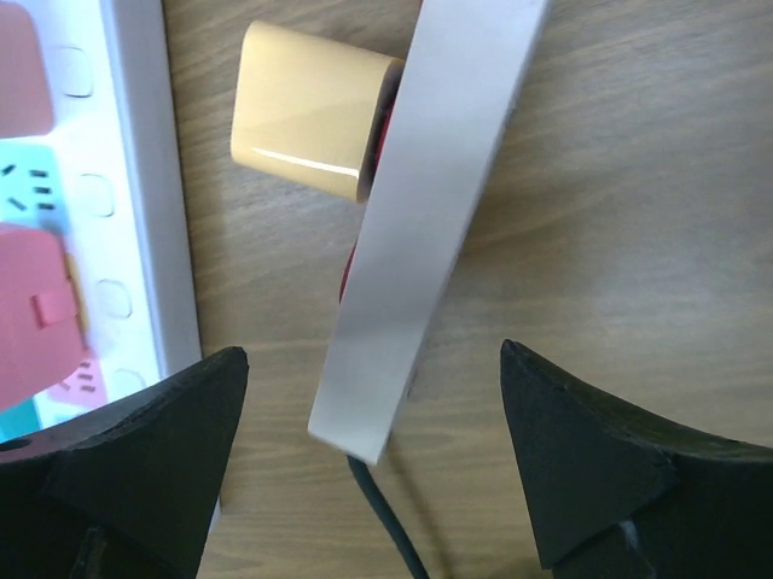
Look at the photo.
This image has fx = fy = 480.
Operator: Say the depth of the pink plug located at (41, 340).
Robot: 18.6 cm
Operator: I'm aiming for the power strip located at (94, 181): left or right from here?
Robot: Left
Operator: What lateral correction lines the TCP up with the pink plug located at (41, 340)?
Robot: 13.1 cm left
